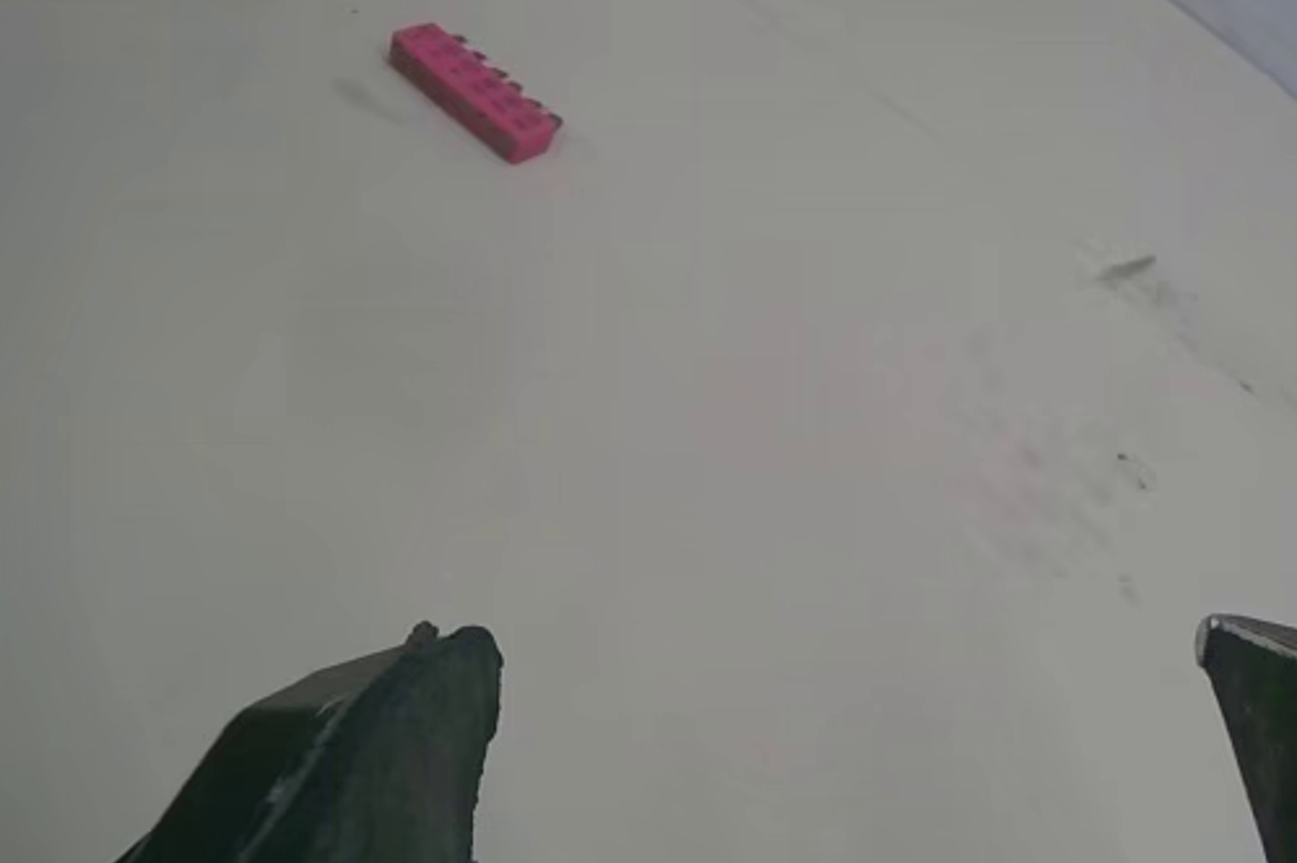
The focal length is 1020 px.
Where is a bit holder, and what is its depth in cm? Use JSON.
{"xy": [474, 89], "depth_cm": 26.2}
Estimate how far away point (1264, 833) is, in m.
0.09
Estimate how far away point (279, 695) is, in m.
0.07
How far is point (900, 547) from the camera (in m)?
0.23
